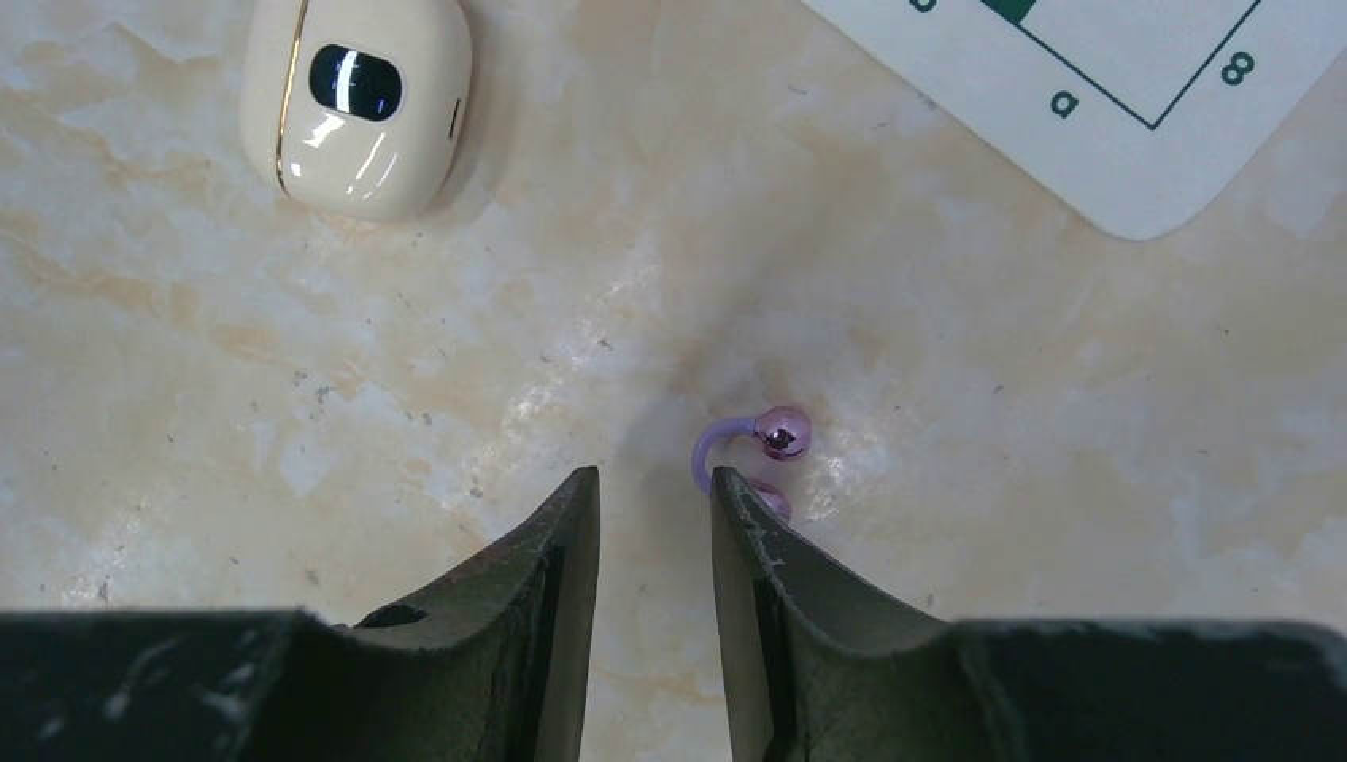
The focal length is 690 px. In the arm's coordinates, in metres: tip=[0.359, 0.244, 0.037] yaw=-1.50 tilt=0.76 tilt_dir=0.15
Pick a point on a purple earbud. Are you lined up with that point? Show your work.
Purple earbud: pixel (783, 429)
Where the gripper would land if it went straight down: (662, 460)
Error right in the image ≈ 0.029 m
Error up in the image ≈ 0.009 m
Image right, in the arm's axes = (cos(yaw), sin(yaw)) = (cos(-1.50), sin(-1.50)) = (0.071, -0.997)
Image up, in the arm's axes = (-sin(yaw), cos(yaw)) = (0.997, 0.071)
Move = error right × image right + error up × image up = 0.029 × (0.071, -0.997) + 0.009 × (0.997, 0.071) = (0.011, -0.028) m
Goal = tip + move = (0.359, 0.244) + (0.011, -0.028) = (0.370, 0.216) m
Length of the move = √(0.011² + (-0.028)²) = 0.030 m
Lined up (within 0.02 m)? 0.030 ≥ 0.02, so no
